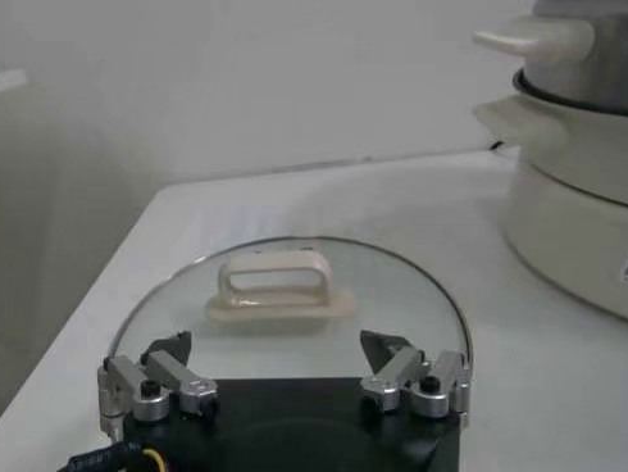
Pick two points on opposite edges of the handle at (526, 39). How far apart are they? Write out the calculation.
Real size ≈ 7.8 cm
Endpoints: (473, 36), (593, 43)
Apparent size = √((593 − 473)² + (43 − 36)²) = 120 px
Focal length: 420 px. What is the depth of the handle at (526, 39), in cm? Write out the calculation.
Depth = focal length × real size / apparent size = 420 × 7.8 / 120 = 27.3 cm
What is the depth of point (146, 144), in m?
0.652
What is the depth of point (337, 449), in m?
0.127
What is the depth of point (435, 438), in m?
0.132
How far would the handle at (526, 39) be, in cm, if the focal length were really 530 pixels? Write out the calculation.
Depth = focal length × real size / apparent size = 530 × 7.8 / 120 = 34.5 cm
